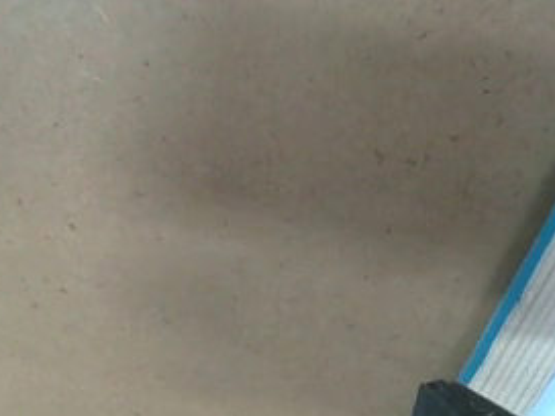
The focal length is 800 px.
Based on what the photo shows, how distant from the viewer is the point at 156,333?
0.209 meters

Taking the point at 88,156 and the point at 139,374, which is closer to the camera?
the point at 88,156

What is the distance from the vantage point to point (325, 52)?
6.45 inches

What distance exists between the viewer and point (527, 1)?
0.497 feet

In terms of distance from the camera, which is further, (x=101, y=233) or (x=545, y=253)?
(x=101, y=233)

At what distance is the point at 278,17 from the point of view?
0.163 m

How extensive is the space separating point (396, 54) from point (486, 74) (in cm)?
1.7

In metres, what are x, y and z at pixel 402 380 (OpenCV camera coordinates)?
(0.031, 0.043, 0.198)

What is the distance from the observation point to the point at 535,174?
0.542ft

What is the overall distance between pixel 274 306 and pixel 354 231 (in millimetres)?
30

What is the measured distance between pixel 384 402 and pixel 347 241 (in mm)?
48

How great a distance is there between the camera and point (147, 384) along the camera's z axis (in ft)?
0.718

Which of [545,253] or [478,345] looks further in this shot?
[478,345]

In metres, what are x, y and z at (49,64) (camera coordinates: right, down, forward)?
(-0.050, -0.032, 0.178)

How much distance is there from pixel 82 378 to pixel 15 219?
0.052 metres

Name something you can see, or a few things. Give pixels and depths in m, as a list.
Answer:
- backing sheet (133, 109): 0.179 m

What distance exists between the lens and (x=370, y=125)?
0.554ft

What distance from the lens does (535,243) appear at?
171 millimetres
